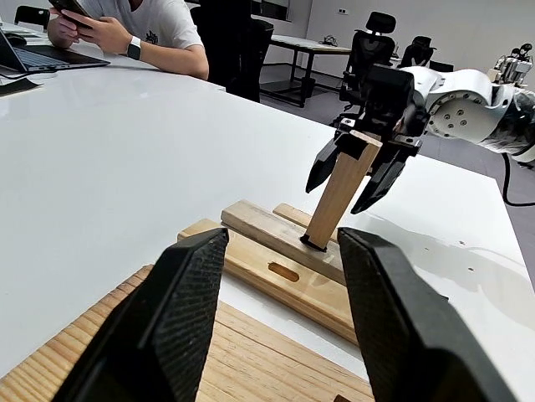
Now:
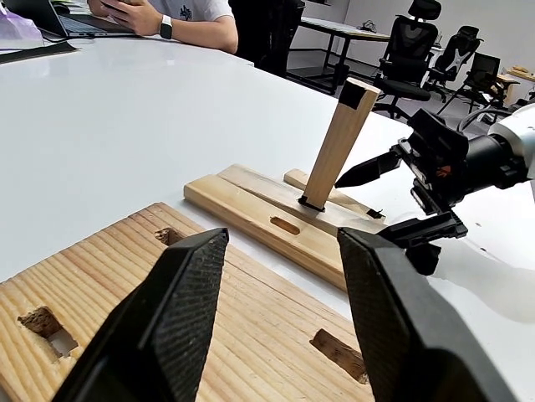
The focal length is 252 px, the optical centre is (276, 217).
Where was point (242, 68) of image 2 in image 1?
[216, 95]
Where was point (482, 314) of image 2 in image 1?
[480, 341]
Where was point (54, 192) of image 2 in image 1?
[28, 260]
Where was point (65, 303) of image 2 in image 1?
out of view
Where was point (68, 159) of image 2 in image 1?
[40, 217]
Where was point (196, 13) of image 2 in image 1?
[163, 39]
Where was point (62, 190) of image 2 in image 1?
[37, 257]
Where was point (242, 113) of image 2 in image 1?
[220, 144]
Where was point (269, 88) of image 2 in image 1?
[244, 114]
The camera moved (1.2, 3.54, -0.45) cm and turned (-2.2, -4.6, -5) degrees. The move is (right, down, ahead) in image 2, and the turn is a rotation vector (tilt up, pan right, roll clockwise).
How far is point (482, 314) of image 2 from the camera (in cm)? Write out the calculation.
Same point in image 1: (480, 341)
Lens distortion: small
With the camera's turn undone = (480, 341) rotated by (2.2, 4.6, 5) degrees = (499, 356)
Parallax in y = 356 - 314 = 42 px
Pixels from centre = 356 - 217 = 139 px
Depth = (focal length * move down - pixels from centre * move ahead) / parallax = (252 * 3.54 - 139 * (-0.45)) / 42 = (892.08 - (-62.55)) / 42 = 954.63 / 42 = 22.7 cm
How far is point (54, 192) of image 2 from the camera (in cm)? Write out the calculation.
Same point in image 1: (28, 260)
Lens distortion: small
With the camera's turn undone = (28, 260) rotated by (2.2, 4.6, 5) degrees = (64, 228)
Parallax in y = 228 - 192 = 36 px
Pixels from centre = 228 - 217 = 11 px
Depth = (focal length * move down - pixels from centre * move ahead) / parallax = (252 * 3.54 - 11 * (-0.45)) / 36 = (892.08 - (-4.95)) / 36 = 897.03 / 36 = 24.9 cm
